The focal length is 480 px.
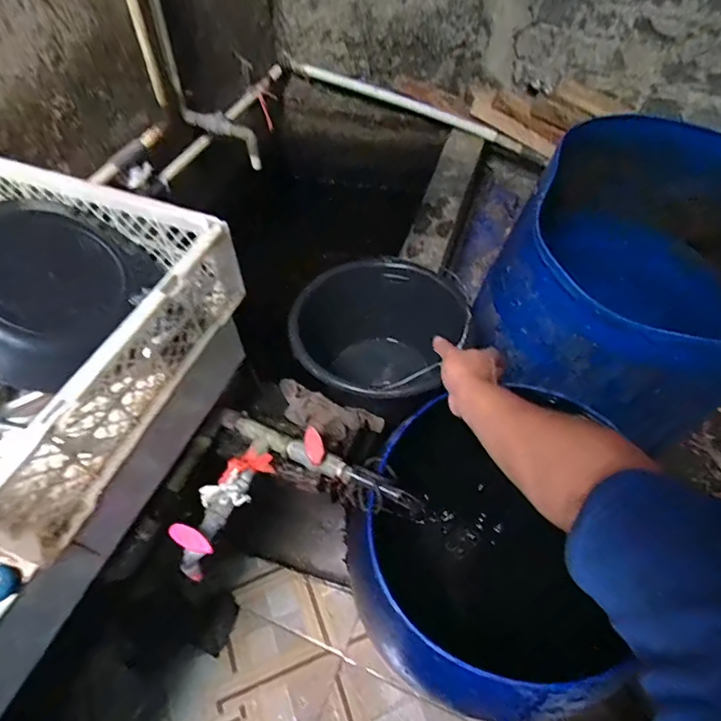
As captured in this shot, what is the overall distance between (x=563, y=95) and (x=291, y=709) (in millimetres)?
1737

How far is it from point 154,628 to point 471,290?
131.7cm

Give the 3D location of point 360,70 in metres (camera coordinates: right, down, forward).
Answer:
(-0.001, -0.885, 1.473)

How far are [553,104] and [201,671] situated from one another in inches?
69.24

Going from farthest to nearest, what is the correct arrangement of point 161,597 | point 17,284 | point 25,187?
point 161,597, point 25,187, point 17,284

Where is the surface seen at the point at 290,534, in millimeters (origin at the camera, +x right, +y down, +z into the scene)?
(-195, 487, 1354)

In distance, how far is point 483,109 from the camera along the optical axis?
4.745 ft

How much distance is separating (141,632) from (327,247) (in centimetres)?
133.4

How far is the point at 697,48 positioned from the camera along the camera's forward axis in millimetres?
1105

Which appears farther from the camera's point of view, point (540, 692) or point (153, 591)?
point (153, 591)

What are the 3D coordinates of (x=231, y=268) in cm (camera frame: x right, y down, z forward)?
(-17.1, -12.2, 64.0)

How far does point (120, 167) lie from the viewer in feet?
3.401

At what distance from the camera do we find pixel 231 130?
3.640 ft

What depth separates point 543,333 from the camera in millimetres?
829

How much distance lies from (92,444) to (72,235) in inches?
10.35

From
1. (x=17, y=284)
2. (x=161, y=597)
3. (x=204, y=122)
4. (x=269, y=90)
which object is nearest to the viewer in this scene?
(x=17, y=284)

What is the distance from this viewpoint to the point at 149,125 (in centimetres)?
105.7

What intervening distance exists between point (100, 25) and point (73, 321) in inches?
26.30

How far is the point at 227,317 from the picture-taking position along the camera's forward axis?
25.89 inches

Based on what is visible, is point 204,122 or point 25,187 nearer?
point 25,187

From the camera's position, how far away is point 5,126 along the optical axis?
796mm

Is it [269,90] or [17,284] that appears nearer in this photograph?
[17,284]

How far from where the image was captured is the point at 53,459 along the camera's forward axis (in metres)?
0.465
